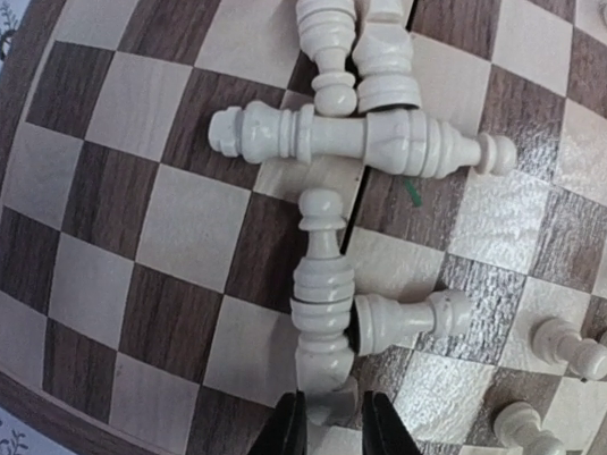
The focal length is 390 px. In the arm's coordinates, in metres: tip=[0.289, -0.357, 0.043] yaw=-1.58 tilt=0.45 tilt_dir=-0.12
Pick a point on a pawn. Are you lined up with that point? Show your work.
Pawn: at (516, 427)
Going straight down, the gripper lands at: (332, 385)
Gap right in the picture ≈ 0.058 m
Gap up in the picture ≈ -0.016 m
Picture right, in the arm's axes = (cos(yaw), sin(yaw)) = (cos(-1.58), sin(-1.58)) = (-0.009, -1.000)
Picture up, in the arm's axes = (-sin(yaw), cos(yaw)) = (1.000, -0.009)
Move = gap right × picture right + gap up × picture up = 0.058 × (-0.009, -1.000) + (-0.016) × (1.000, -0.009) = (-0.017, -0.058) m
Target = tip + move = (0.289, -0.357) + (-0.017, -0.058) = (0.272, -0.415) m
Distance to move = √((-0.017)² + (-0.058)²) = 0.060 m
Lined up (within 0.02 m)? 0.060 ≥ 0.02, so no
